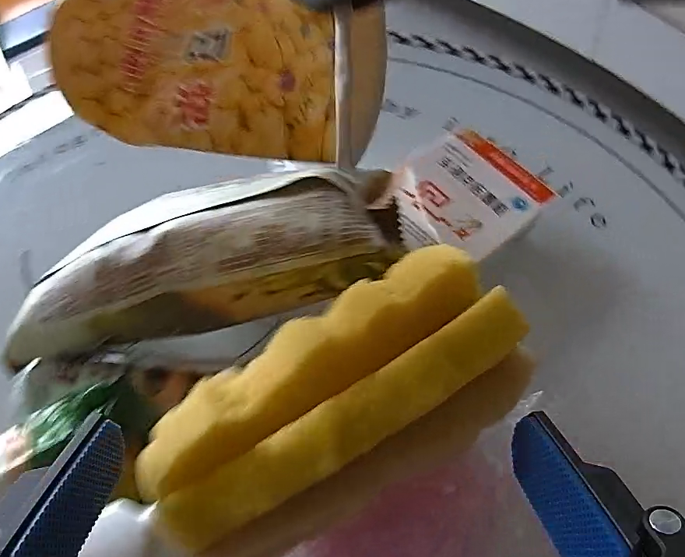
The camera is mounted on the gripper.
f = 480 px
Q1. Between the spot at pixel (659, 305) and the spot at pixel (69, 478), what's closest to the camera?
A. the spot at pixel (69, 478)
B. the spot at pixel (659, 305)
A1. A.

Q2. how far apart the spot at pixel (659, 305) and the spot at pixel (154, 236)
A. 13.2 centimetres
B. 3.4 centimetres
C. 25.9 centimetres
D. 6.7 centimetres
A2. C.

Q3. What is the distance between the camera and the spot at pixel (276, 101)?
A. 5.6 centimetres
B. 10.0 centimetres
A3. B.

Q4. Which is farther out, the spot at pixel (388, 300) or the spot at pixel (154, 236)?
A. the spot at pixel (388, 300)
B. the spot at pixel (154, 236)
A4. B.

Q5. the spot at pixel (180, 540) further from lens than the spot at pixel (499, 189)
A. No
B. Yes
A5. A.

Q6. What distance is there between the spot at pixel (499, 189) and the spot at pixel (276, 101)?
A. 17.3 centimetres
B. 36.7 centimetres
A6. A.

